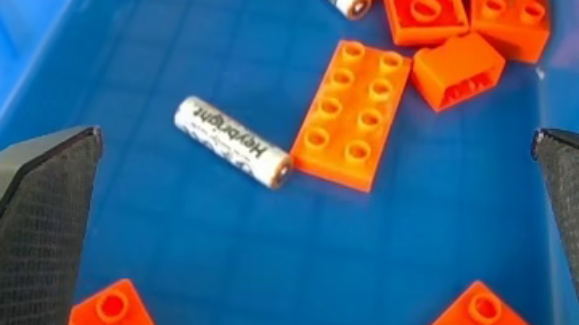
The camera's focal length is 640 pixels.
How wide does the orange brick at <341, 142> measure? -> Approximately 2.9 cm.
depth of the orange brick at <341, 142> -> Approximately 22.1 cm.
